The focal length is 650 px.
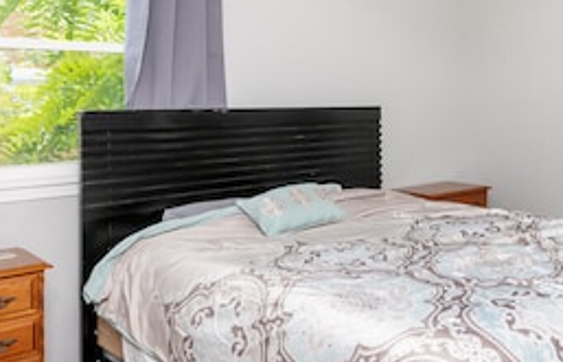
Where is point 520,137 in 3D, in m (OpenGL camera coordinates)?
(1.77, 0.31, -4.56)

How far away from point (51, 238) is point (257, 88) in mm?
1282

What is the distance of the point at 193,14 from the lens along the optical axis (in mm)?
3549

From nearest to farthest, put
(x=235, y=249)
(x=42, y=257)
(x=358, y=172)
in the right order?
(x=235, y=249) → (x=42, y=257) → (x=358, y=172)

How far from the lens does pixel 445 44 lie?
15.7 feet

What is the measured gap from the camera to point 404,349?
1.74m

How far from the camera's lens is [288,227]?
3.18 m

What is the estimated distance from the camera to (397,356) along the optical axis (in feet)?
5.69

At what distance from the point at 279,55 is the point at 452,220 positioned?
1.54m

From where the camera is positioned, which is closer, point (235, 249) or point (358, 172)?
point (235, 249)

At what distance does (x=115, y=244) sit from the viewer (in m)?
3.41

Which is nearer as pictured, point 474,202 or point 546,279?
point 546,279

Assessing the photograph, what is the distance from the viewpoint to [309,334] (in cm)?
201

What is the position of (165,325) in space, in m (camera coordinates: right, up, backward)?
(-0.39, -0.52, -2.68)

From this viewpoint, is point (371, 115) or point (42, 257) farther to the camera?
point (371, 115)

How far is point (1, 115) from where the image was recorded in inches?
133

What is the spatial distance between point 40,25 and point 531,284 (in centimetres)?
261

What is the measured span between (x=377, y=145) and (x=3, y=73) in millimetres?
2119

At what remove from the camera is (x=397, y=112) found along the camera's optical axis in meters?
4.57

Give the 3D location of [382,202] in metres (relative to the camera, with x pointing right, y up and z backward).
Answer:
(0.58, -0.12, -3.66)

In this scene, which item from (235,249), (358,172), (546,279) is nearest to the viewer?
(546,279)

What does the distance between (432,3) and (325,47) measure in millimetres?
1091

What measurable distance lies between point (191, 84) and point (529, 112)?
7.93ft
